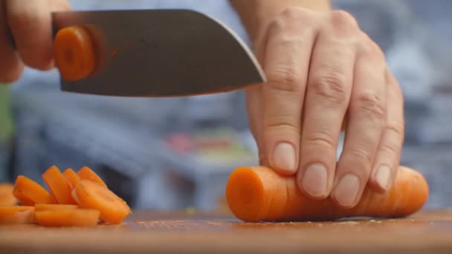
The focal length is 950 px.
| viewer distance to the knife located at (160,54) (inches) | 21.6 |
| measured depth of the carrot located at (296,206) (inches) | 21.4 |
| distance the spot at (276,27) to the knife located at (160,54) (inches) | 3.0 |
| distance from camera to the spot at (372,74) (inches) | 22.4 |
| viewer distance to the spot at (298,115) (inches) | 21.5 |
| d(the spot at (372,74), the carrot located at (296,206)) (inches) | 3.7 |
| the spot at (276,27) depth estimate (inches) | 22.6 |
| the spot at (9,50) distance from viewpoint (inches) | 24.0 |
